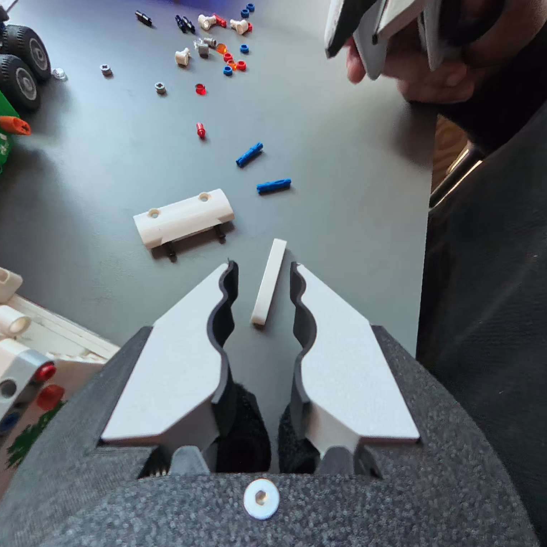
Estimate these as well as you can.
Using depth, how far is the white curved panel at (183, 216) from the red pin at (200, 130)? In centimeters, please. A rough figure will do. 8 cm
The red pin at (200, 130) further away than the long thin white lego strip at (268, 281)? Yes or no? yes
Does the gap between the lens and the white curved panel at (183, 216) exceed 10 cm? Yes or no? yes
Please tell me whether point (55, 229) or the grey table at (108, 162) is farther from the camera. the grey table at (108, 162)
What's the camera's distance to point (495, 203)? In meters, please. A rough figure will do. 0.19 m
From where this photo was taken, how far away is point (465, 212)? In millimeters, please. 209 mm
